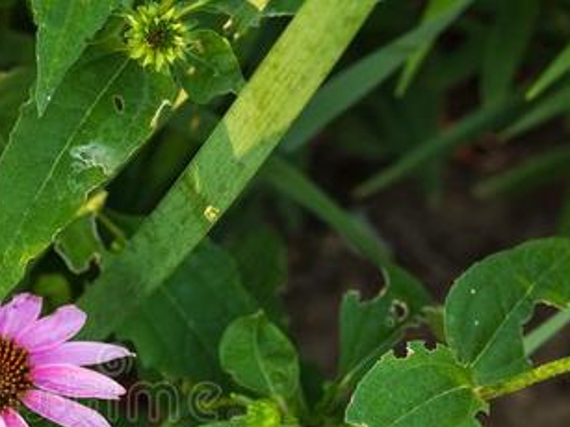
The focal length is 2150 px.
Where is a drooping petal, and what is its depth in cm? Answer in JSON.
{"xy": [80, 353], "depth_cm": 65.7}
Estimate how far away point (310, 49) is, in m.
0.601
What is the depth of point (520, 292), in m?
0.669
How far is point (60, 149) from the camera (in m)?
0.603
